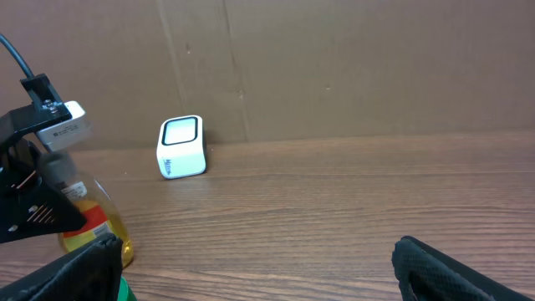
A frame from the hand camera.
What distance separates the bottle @ (82, 189) from the camera?
A. 18 cm
B. 28 cm
Answer:
B
Sideways, where's the barcode @ (99, 229) compared to the fingertips?
A. left by 18 cm
B. right by 18 cm
Answer:
A
Which way should the end effector shift to line up with the bottle @ (82, 189), left or right?
A. left
B. right
Answer:
A
Along the tool's pointing axis, how far past the tip is the barcode @ (99, 229)?
A. 34 cm
B. 16 cm
Answer:
B
